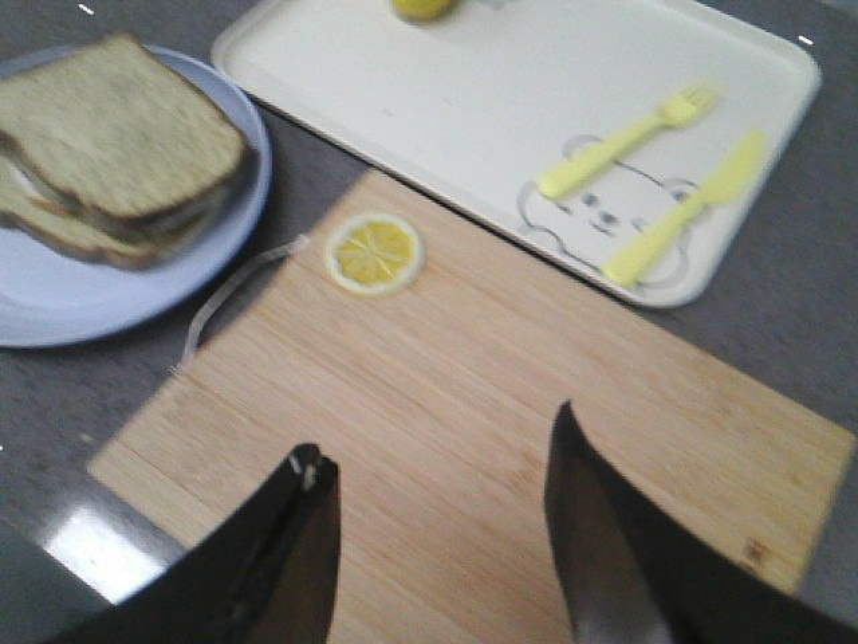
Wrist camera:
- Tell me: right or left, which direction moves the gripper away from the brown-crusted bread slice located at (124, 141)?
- right
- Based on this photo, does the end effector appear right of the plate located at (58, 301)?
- yes
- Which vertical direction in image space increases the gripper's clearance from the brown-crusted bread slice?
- down
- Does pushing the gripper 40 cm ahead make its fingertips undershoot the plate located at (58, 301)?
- no
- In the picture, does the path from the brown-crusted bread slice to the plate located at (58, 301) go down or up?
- down
